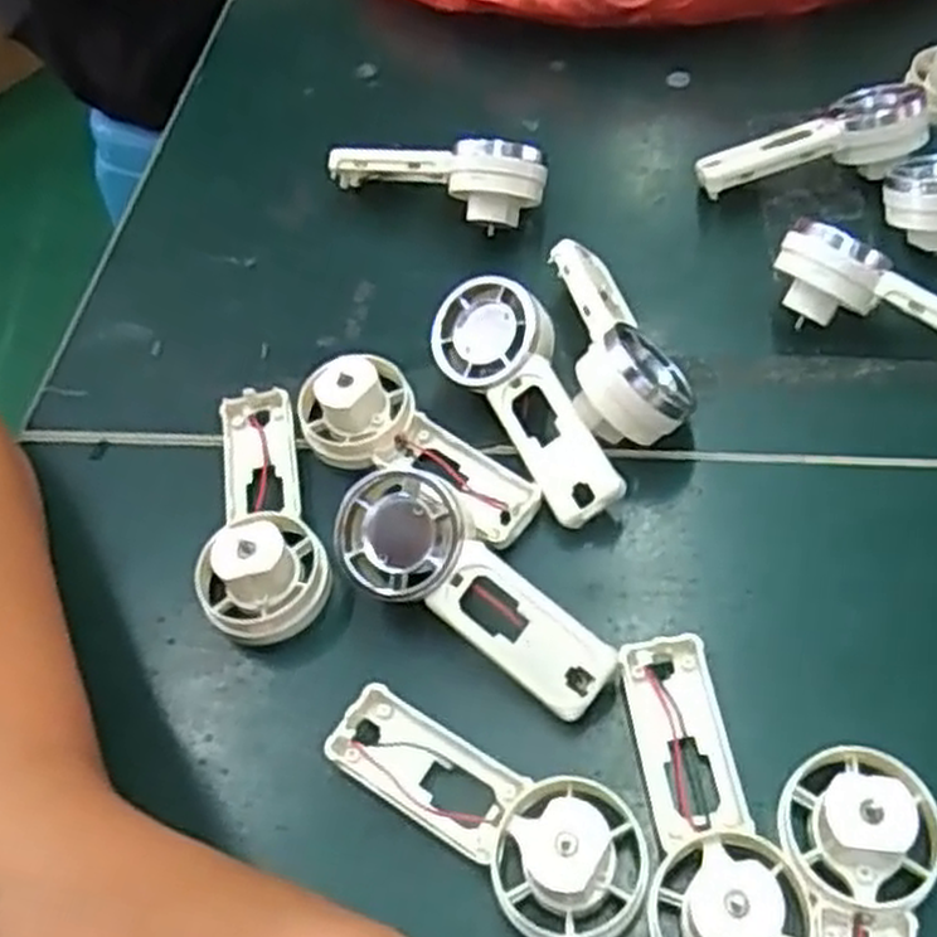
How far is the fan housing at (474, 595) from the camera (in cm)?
29.4
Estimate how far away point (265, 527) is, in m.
0.307
